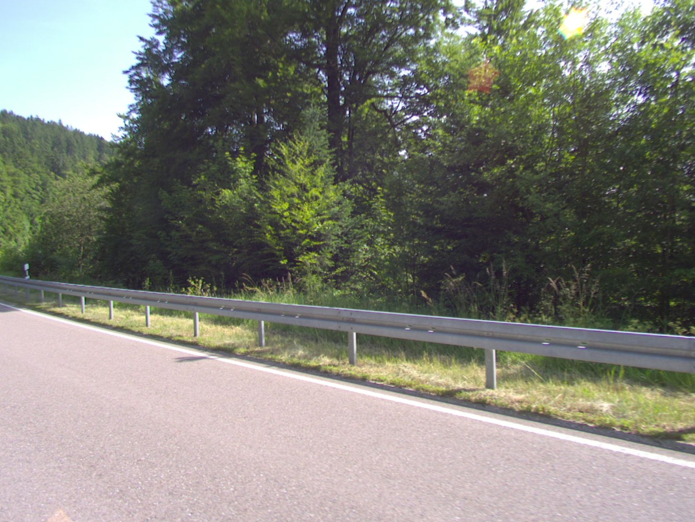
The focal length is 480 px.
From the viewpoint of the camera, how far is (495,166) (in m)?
11.8

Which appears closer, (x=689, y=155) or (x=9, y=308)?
(x=689, y=155)

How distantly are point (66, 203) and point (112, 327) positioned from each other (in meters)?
50.6

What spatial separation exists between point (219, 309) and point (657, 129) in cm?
881

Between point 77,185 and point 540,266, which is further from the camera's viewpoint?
point 77,185

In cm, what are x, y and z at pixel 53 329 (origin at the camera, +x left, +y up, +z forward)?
(652, -146, 1025)

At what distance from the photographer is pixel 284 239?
48.9 feet

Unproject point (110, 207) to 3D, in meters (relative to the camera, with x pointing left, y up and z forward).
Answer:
(23.18, 5.10, 45.28)

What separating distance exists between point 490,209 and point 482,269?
1.59 m

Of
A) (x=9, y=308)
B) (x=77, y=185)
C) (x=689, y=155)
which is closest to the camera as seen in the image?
(x=689, y=155)

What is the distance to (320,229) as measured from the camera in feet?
49.1

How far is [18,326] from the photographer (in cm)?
1054

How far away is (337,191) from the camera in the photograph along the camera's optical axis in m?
14.4

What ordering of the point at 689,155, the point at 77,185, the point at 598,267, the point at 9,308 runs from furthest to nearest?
1. the point at 77,185
2. the point at 9,308
3. the point at 598,267
4. the point at 689,155

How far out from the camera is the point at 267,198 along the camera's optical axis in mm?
15703

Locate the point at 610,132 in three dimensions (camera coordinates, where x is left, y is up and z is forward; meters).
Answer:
(-5.62, 2.68, 10.54)

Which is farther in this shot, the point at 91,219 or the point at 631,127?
the point at 91,219

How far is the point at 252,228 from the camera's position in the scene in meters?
15.1

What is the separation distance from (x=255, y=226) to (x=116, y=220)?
30210mm

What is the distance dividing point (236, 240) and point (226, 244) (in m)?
1.65

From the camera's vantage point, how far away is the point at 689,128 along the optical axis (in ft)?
28.0

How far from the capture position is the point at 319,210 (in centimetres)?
1470

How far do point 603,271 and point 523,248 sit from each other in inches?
65.1
